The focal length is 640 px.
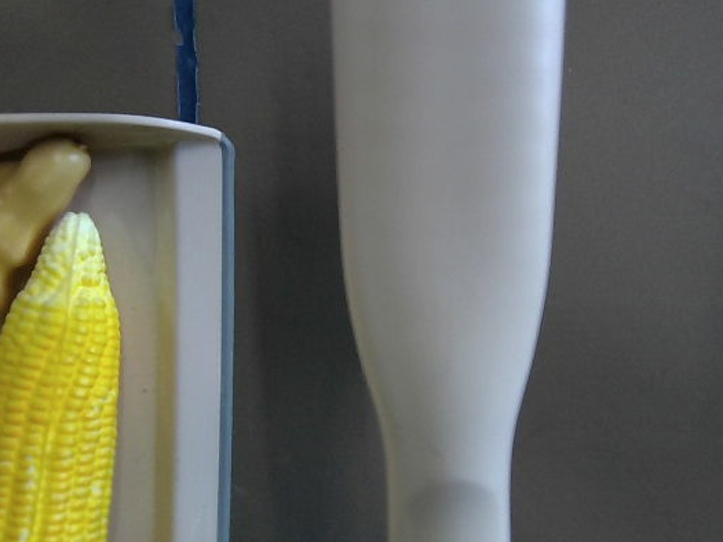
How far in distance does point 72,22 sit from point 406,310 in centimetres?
23.2

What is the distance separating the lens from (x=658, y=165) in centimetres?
27.7

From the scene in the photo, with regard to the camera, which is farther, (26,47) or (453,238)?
(26,47)

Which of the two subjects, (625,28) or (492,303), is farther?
(625,28)

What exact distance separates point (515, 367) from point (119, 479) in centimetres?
18.9

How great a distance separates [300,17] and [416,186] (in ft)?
0.559

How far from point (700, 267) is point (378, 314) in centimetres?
20.7

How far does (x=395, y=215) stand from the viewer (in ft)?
0.457

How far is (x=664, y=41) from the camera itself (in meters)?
0.265

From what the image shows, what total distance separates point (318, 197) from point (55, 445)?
0.142 metres

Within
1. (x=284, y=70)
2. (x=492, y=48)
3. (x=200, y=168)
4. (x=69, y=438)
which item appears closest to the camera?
(x=492, y=48)

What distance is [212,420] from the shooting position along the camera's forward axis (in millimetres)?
275

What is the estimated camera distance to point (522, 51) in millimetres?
137

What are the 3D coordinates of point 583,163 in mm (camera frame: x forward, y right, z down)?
(280, 99, -48)

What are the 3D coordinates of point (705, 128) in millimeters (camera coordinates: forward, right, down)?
(272, 150, -62)

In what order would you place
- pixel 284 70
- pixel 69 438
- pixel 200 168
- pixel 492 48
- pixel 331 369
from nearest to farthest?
pixel 492 48, pixel 69 438, pixel 200 168, pixel 284 70, pixel 331 369

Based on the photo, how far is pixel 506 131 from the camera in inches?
5.41

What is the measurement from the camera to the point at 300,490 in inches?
12.93

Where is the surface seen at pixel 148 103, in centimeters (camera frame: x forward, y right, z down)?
(29.0, -9.7, -7.6)

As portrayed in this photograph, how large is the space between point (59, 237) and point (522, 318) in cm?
17.1

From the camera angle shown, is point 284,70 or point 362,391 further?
point 362,391

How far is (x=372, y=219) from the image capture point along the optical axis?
14.2 cm

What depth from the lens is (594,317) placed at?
0.296 metres
